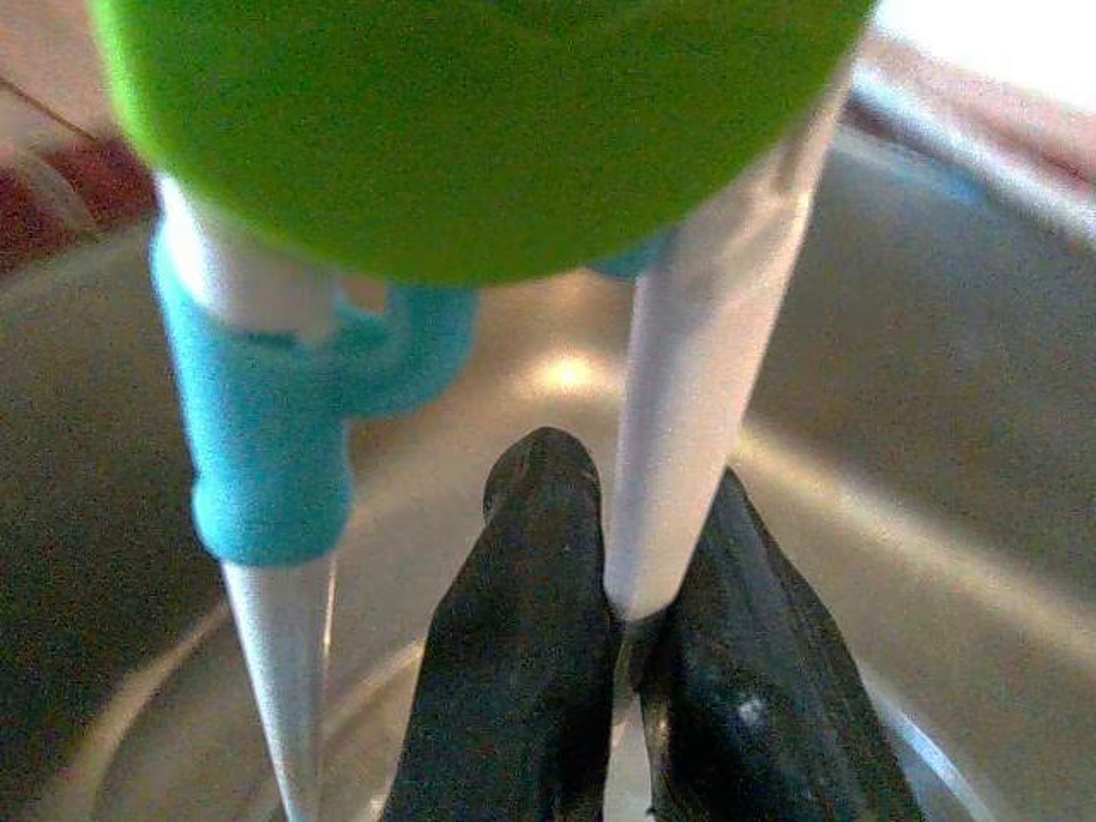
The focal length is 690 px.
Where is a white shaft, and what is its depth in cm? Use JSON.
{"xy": [706, 309], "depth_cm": 5.5}
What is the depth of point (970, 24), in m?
0.25
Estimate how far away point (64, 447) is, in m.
0.14
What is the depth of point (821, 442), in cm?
27.1
